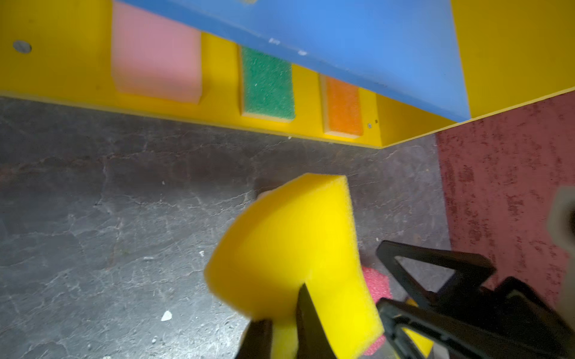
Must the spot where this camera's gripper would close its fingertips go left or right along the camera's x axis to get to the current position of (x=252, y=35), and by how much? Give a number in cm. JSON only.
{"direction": "left", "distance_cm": 1.9}

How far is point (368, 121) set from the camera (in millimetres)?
376

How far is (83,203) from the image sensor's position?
6.95 inches

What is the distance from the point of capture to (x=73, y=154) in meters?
0.18

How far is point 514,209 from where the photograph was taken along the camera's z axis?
44.8 cm

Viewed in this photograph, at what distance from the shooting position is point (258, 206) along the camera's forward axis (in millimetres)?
82

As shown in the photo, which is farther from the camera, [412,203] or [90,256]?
[412,203]

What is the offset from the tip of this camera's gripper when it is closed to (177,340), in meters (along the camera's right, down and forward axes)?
(-0.104, 0.097, 0.103)

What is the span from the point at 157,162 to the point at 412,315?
239 mm

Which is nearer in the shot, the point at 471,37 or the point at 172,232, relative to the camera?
the point at 172,232

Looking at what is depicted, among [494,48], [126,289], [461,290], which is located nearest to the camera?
[461,290]

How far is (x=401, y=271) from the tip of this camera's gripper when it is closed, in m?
0.13

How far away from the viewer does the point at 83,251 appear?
173mm

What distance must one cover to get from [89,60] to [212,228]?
185 mm

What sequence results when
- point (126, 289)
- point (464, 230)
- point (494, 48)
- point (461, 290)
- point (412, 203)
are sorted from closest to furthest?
1. point (461, 290)
2. point (126, 289)
3. point (494, 48)
4. point (412, 203)
5. point (464, 230)

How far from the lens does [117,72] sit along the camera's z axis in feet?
0.55

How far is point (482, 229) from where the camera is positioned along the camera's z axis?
0.49 m

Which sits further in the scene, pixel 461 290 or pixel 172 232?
pixel 172 232

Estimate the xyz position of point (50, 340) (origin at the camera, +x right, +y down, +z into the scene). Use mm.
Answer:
(-183, 118, 157)

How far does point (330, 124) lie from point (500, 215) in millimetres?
486

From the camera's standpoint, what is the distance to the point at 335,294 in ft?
0.30

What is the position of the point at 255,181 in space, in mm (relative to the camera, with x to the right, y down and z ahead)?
(-38, 4, 261)

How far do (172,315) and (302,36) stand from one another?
0.834 feet

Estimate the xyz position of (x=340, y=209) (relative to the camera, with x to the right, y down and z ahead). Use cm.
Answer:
(2.6, 1.4, 9.4)

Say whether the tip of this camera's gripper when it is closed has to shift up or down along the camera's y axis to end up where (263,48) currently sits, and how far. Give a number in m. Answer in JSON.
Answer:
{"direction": "up", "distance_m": 0.128}

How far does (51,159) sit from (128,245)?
0.301ft

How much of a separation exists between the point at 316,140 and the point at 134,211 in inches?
9.78
